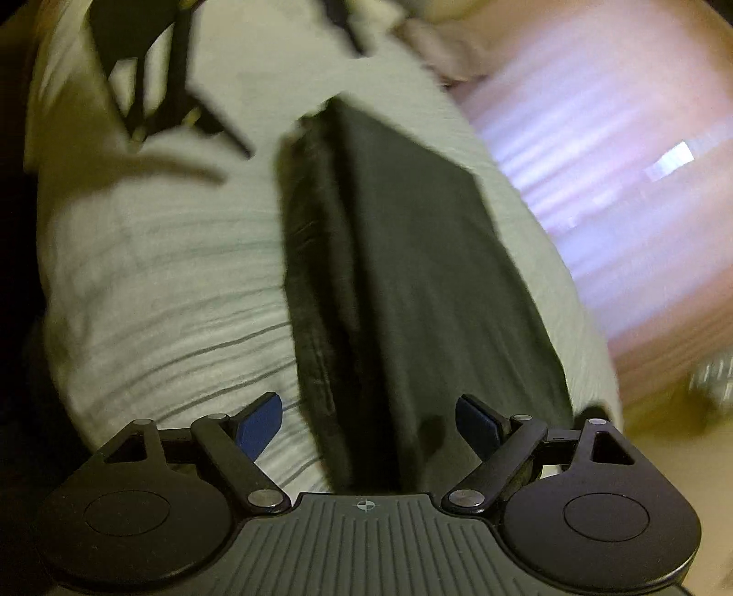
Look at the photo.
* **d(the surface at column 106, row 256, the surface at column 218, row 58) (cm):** 24.5
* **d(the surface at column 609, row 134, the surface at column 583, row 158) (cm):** 23.5
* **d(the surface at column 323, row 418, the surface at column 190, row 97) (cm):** 16.6
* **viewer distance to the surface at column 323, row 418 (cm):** 15.5
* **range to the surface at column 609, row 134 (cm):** 130.1
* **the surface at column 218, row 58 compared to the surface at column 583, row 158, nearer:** surface at column 218, row 58
